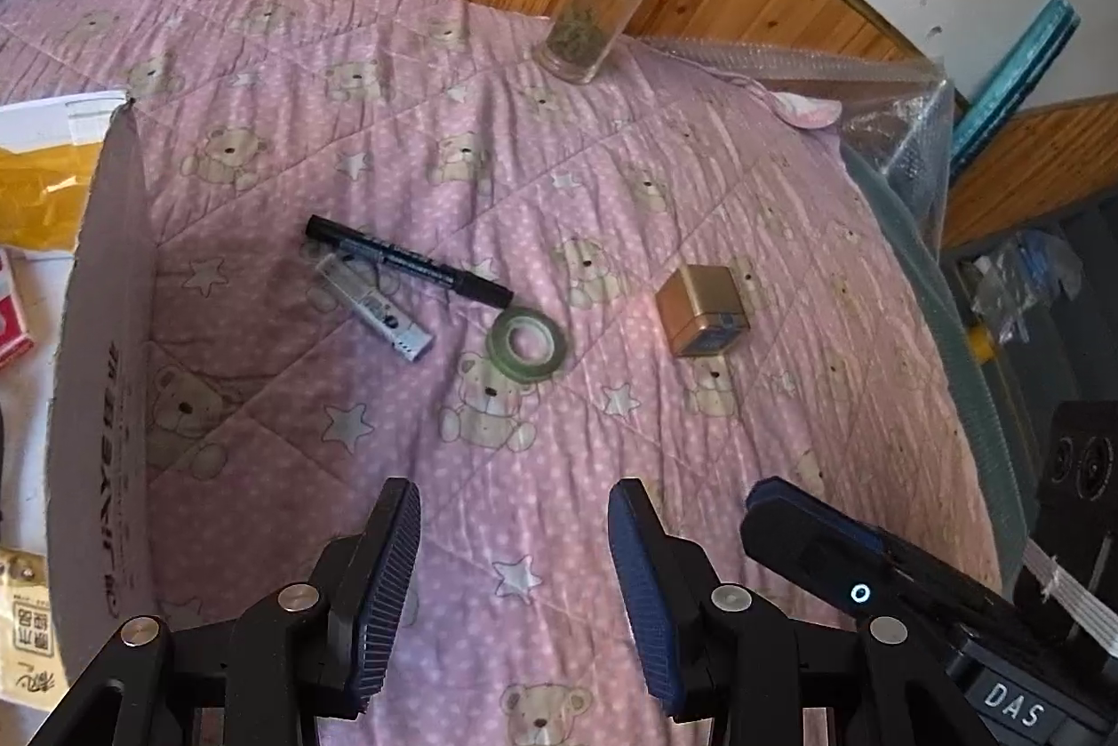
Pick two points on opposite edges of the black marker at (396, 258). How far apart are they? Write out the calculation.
Physical size: about 13.5 cm
Edge pixels: (307, 225), (511, 301)
Size in pixels = sqrt((511 - 307)^2 + (301 - 225)^2) = 218 px
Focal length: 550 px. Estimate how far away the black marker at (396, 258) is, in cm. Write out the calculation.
Distance from the camera = focal length * physical size / size in pixels = 550 * 13.5 / 218 = 34.1 cm
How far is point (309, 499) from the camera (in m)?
0.251
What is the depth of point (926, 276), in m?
0.674
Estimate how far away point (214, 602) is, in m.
0.211
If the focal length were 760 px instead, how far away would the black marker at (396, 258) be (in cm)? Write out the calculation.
Distance from the camera = focal length * physical size / size in pixels = 760 * 13.5 / 218 = 47.1 cm
